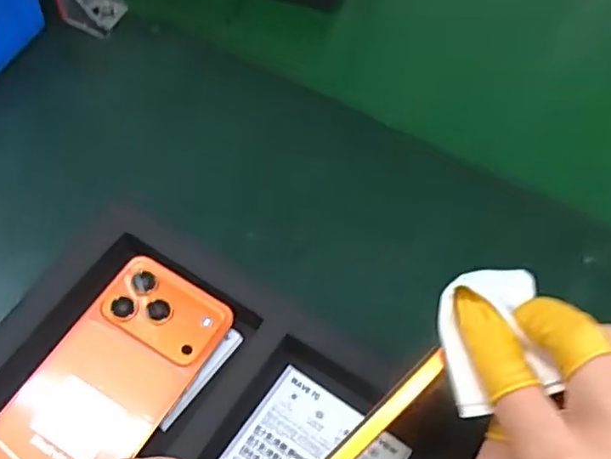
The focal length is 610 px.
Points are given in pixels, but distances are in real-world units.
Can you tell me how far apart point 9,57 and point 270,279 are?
0.857 feet

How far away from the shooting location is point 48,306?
335 millimetres

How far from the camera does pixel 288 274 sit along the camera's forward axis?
0.380 m

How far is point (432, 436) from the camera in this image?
328 millimetres

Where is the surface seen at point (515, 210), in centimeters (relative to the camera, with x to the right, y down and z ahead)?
(15.2, -0.8, 48.1)

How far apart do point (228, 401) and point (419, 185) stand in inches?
9.66

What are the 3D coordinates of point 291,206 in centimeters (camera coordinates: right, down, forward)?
(-1.3, -1.3, 46.2)

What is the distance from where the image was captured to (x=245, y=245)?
1.296ft

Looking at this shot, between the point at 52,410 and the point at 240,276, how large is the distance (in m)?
0.135

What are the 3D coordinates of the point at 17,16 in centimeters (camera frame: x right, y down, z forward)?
(-20.6, -14.7, 43.8)

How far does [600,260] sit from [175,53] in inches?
13.28

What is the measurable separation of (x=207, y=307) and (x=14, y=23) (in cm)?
25.7

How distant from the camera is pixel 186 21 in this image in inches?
19.81

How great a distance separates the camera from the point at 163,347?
1.103ft

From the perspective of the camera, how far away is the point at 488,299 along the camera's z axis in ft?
0.837

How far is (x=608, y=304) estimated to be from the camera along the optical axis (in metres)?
0.410

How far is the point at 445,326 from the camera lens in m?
0.258
